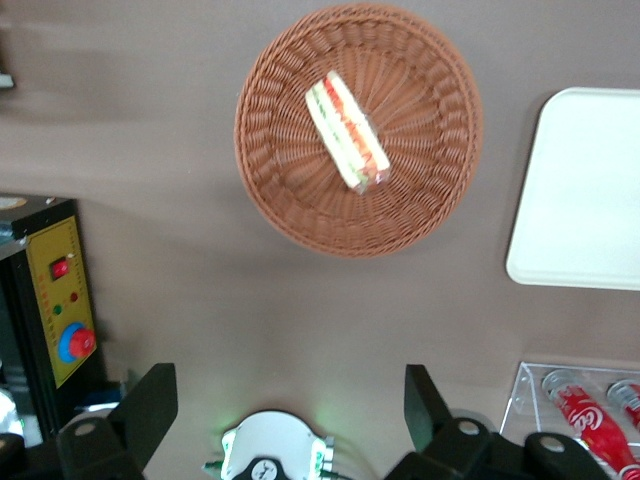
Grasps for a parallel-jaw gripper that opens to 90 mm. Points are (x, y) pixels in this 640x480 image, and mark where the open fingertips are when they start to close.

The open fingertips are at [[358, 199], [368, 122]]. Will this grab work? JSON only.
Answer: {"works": false, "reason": "slips"}

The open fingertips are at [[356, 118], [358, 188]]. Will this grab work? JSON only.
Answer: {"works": false, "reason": "slips"}

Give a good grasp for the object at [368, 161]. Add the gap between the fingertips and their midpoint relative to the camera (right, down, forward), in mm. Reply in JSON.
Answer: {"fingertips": [[323, 174], [387, 118]], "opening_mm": 90, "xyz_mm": [34, -106, 419]}

